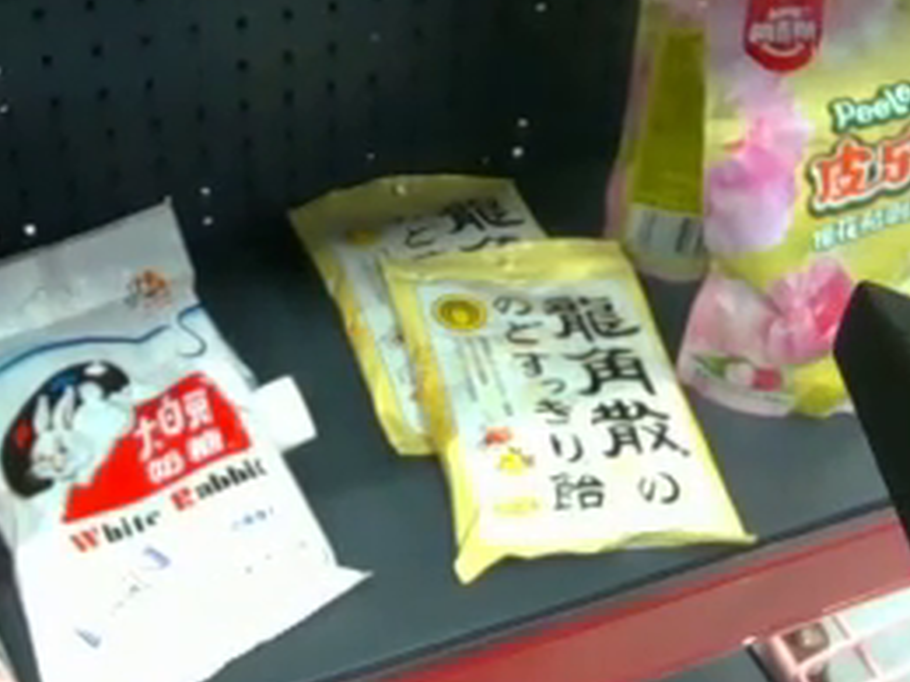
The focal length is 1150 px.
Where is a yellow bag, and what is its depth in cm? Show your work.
Location: (565, 424)
Opposite edges: (430, 433), (669, 376)
Size in pixels = √((669 - 430)² + (433 - 376)²) = 246 px
True size ≈ 12.2 cm
Depth = focal length · true size / size in pixels = 1150 · 12.2 / 246 = 57.0 cm
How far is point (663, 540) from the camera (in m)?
0.51
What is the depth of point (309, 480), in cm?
53.2
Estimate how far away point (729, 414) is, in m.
0.56
